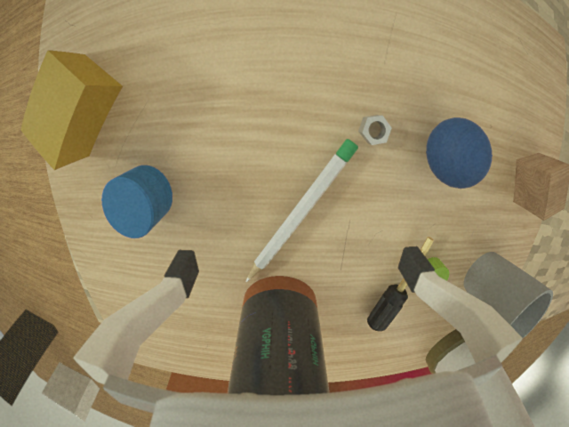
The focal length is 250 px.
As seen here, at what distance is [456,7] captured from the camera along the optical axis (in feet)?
0.31

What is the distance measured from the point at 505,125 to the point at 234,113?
20.1 centimetres

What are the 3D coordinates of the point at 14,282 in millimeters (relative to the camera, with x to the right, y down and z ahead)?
(-2281, 583, 1102)

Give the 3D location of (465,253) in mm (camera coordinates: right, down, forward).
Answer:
(159, 36, 174)

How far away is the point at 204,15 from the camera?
0.345ft

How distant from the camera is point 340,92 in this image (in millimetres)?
126

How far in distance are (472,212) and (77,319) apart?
204.2 cm

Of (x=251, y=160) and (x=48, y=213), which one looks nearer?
(x=251, y=160)

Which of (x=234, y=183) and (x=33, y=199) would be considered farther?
(x=33, y=199)

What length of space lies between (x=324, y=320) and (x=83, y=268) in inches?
9.34

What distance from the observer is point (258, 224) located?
161 millimetres

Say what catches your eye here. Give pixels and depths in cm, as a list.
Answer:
- pencil (305,205): 14.6 cm
- screwdriver (392,301): 16.9 cm
- block (68,107): 9.0 cm
- bottle (279,341): 12.3 cm
- ball (459,153): 10.2 cm
- cup (508,291): 12.7 cm

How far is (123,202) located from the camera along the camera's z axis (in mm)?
121

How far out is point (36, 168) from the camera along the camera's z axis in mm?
743

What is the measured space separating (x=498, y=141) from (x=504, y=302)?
12.3 cm

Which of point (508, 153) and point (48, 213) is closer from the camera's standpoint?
point (508, 153)

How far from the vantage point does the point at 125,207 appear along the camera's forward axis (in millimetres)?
123

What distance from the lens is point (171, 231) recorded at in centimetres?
16.3
